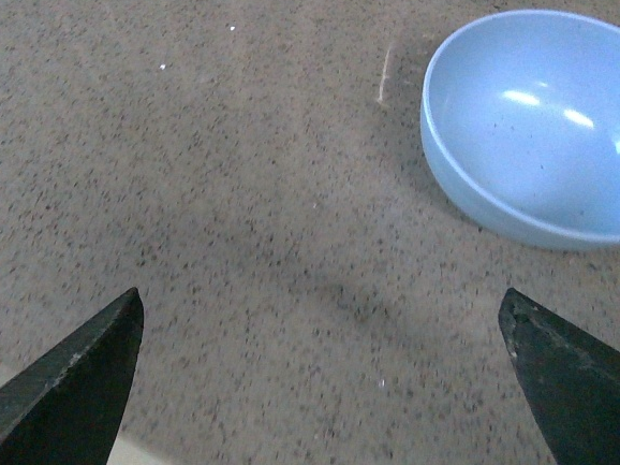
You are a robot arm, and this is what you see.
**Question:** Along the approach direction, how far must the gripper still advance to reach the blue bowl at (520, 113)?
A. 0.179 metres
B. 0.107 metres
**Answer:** A

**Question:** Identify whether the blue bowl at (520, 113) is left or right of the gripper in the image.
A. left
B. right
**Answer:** B

